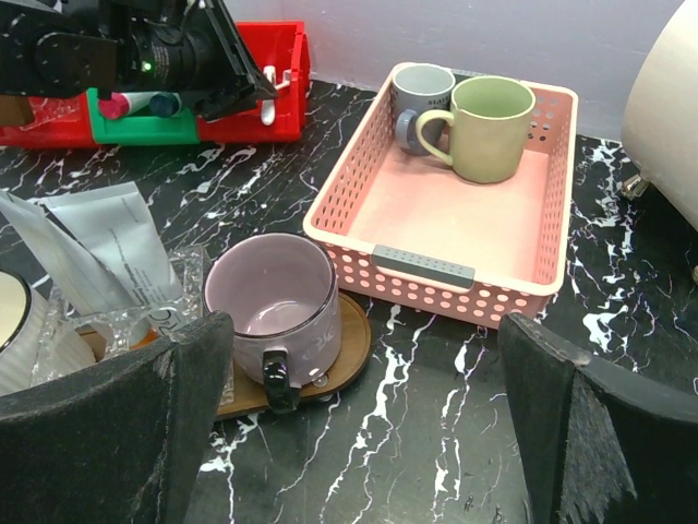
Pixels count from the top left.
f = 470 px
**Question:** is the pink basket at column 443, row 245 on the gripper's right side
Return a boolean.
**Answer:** True

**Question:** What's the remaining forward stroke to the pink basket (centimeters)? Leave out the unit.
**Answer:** 24.4

